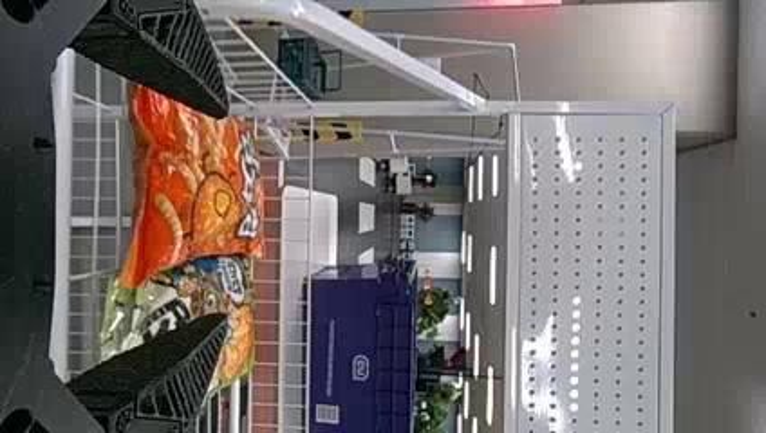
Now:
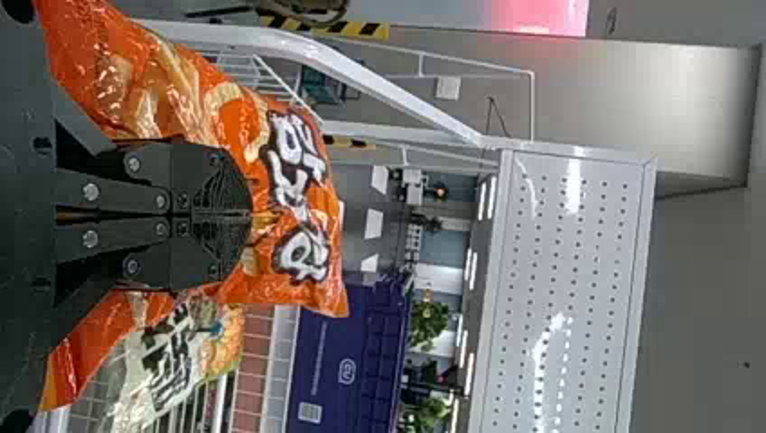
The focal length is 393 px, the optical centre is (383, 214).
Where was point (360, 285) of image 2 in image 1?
[360, 279]
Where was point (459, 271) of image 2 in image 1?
[455, 255]
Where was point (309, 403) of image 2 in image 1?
[326, 404]
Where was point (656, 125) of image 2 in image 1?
[641, 86]
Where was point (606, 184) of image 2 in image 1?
[623, 140]
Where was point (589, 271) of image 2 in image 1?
[615, 233]
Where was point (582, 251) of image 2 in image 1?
[605, 213]
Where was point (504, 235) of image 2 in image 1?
[521, 205]
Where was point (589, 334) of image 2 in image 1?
[622, 300]
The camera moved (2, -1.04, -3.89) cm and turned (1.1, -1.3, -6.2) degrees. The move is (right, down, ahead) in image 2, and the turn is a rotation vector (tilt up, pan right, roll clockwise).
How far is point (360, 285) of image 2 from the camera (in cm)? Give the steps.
Same point in image 1: (360, 279)
Lens distortion: small
Without the rotation = (360, 279) rotated by (-1.1, 1.3, 6.2) degrees = (362, 284)
Parallax in x = 362 - 360 = 2 px, too small to triangulate
Depth ≈ 116.4 cm
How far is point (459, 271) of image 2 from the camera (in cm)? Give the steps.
Same point in image 1: (455, 255)
Lens distortion: small
Without the rotation = (455, 255) rotated by (-1.1, 1.3, 6.2) degrees = (459, 271)
Parallax in x = 459 - 459 = 0 px, too small to triangulate
Depth ≈ 904.2 cm
